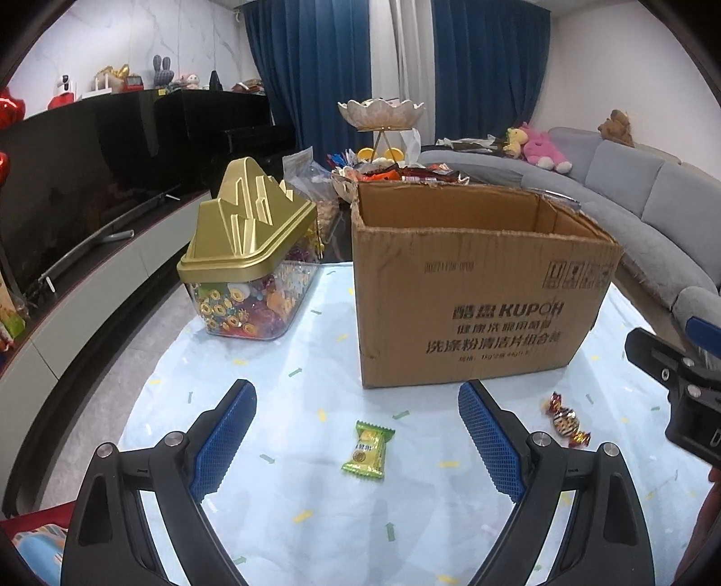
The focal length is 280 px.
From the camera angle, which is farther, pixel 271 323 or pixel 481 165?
pixel 481 165

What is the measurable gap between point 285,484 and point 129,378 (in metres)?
0.996

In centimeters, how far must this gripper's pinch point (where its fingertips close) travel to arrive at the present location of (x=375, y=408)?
11.4

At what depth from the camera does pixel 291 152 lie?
2.120 metres

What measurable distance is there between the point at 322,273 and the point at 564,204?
380 mm

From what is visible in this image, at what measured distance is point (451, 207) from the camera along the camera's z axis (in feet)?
0.924

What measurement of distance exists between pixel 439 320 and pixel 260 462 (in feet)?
0.586

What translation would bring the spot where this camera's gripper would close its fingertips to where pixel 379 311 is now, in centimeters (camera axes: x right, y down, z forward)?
(1.5, -3.1, 5.9)

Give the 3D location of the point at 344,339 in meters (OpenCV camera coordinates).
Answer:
(-0.015, 0.036, 0.301)

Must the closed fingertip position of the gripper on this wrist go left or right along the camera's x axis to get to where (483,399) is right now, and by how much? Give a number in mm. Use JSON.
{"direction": "right", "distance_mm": 46}

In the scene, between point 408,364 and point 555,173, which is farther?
point 555,173

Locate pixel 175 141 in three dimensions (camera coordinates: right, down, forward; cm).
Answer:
(-111.9, -101.8, 120.9)

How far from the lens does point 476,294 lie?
179 mm

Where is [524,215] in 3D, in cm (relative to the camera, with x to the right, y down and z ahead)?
(20.3, -11.1, 28.0)

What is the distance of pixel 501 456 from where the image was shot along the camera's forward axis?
2.66 inches

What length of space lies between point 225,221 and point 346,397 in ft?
0.675

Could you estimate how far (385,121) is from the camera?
0.477 meters

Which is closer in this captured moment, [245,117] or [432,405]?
[432,405]

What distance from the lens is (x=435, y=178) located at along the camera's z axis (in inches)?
18.03

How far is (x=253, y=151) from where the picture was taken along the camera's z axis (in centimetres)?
159.4

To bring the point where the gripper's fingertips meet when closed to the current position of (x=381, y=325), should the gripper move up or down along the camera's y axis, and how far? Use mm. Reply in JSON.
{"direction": "up", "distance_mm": 21}

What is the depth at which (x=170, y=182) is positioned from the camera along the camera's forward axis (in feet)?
4.376

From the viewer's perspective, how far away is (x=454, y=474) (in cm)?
17.3

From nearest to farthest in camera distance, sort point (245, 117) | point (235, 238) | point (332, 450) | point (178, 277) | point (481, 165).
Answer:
1. point (332, 450)
2. point (235, 238)
3. point (178, 277)
4. point (481, 165)
5. point (245, 117)

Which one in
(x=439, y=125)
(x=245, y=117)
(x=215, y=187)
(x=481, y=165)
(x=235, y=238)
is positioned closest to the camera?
(x=235, y=238)

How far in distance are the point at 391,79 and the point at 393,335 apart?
2626 millimetres

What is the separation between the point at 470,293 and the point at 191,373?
28.6 cm
